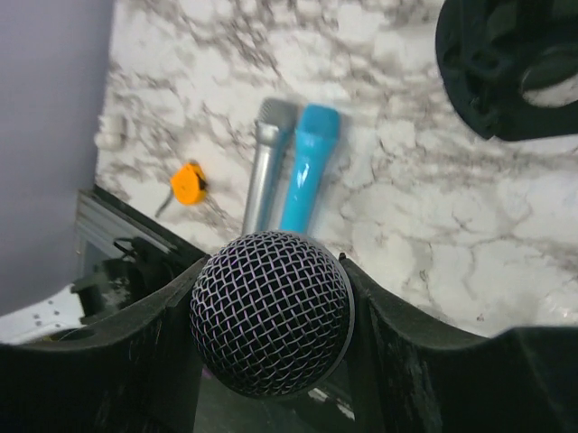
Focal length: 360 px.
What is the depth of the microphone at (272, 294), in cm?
10.9
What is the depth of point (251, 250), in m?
0.112
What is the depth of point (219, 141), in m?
0.517
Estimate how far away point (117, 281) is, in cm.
50.1
